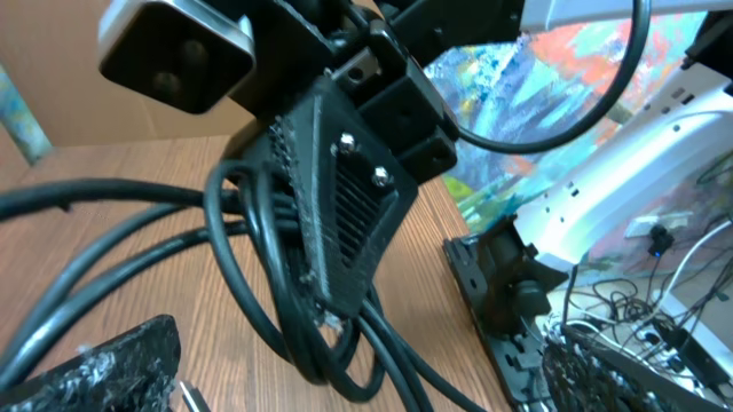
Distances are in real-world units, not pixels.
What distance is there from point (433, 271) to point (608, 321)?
1.248 meters

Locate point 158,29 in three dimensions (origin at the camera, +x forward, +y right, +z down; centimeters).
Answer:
(11.4, -6.5, -5.5)

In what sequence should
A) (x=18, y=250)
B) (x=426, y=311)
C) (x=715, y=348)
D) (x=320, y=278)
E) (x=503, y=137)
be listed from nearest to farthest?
(x=320, y=278) < (x=426, y=311) < (x=18, y=250) < (x=503, y=137) < (x=715, y=348)

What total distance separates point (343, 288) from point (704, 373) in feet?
5.821

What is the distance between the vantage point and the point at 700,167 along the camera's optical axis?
0.292 m

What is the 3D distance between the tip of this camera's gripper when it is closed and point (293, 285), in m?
0.025

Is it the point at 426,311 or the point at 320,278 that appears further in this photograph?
the point at 426,311

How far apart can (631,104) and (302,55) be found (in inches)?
43.80

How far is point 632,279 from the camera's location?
1547 mm

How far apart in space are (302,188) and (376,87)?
5.8cm

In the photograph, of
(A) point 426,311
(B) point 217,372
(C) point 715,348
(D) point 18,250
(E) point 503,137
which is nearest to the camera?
(B) point 217,372

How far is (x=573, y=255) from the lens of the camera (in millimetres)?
345

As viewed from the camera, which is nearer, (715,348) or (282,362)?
(282,362)

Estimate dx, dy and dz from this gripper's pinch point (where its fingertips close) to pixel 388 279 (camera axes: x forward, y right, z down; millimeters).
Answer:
(450, 32, 73)

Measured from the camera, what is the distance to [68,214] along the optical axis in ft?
2.085

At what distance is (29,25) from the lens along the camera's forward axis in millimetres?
638

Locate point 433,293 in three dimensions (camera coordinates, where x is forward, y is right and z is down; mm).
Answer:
(528, 93, 123)

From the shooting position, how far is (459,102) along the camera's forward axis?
893 millimetres

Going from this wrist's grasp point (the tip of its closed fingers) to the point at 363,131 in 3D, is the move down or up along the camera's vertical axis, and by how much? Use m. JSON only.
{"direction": "up", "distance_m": 0.064}

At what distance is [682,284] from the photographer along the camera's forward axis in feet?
4.668

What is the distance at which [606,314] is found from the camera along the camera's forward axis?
4.762 ft

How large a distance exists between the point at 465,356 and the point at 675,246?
148.8cm

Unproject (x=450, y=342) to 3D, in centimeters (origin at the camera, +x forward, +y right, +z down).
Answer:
(47.3, 10.6, 17.3)

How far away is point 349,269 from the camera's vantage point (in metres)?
0.124

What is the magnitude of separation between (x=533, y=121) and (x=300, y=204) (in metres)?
0.981

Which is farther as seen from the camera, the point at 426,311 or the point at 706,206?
the point at 706,206

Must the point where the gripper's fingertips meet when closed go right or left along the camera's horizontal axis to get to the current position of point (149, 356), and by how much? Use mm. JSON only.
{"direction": "left", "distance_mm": 47}
